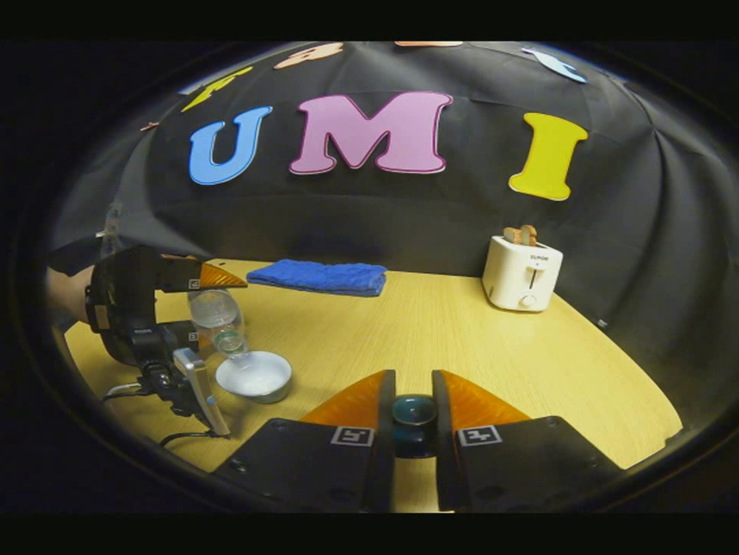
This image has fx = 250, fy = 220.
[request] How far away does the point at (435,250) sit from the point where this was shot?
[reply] Approx. 63.7 centimetres.
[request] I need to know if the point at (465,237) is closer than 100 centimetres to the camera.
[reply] Yes.
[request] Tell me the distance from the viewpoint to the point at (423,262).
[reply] Approx. 66.4 centimetres.
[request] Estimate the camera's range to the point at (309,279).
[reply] Approx. 59.9 centimetres.
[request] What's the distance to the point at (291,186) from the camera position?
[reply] Approx. 61.2 centimetres.
